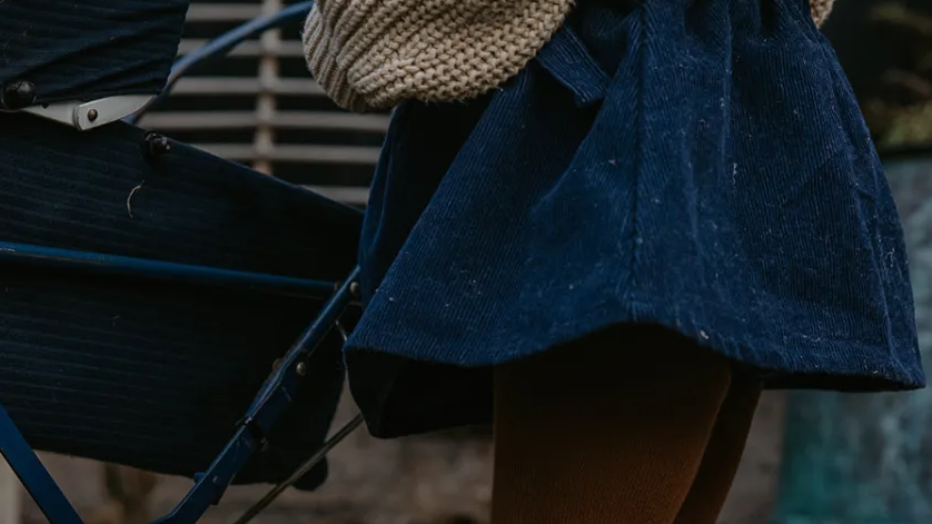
How much distance lies between the point at (404,41) and the navy corduroy skirt at (638,201), point to point? -> 14.1 cm
Tell which is farther away: the navy corduroy skirt or the point at (458,383). -> the point at (458,383)
Work out how far the point at (200,433) is from the camera's viewpoint. -> 125.4 cm
